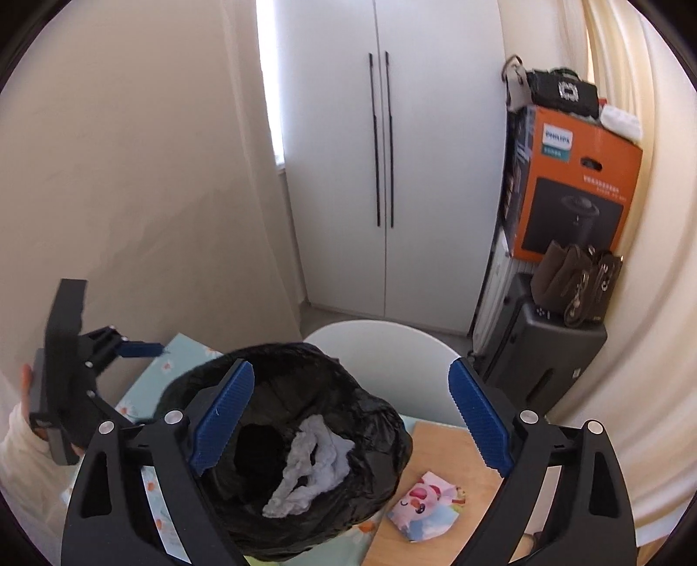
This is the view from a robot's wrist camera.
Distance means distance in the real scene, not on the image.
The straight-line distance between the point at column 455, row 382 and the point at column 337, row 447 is 0.30 m.
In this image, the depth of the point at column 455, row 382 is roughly 0.11 m.
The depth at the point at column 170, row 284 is 0.58 m.
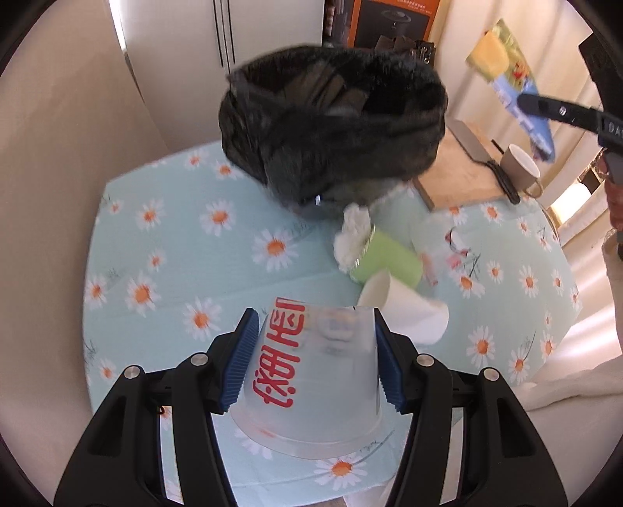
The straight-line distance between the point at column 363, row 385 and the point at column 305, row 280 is 0.21 m.
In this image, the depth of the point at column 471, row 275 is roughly 0.30 m.
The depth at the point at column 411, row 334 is 0.23 m.
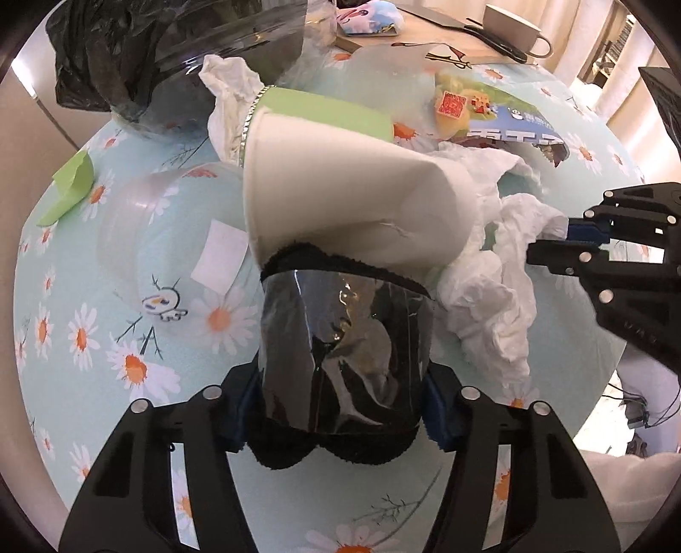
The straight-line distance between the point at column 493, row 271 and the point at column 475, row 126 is 0.12 m.
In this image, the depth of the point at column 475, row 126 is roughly 0.14 m.
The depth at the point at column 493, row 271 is 0.10 m.
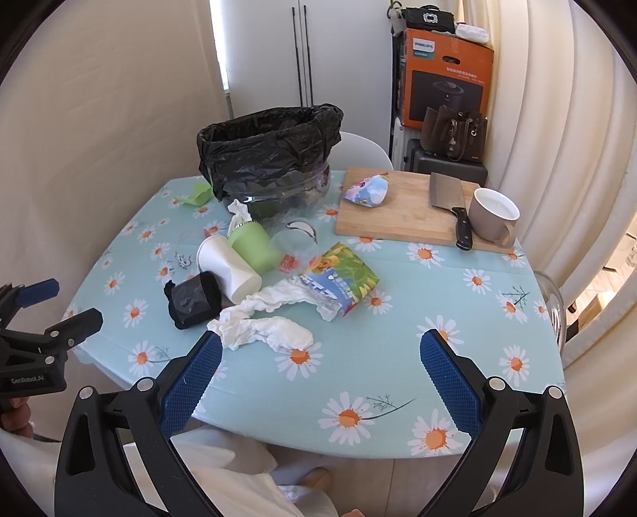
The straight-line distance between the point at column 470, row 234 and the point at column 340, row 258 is 0.23 m.
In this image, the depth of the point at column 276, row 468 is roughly 0.69 m.
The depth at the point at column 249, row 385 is 0.26 m.
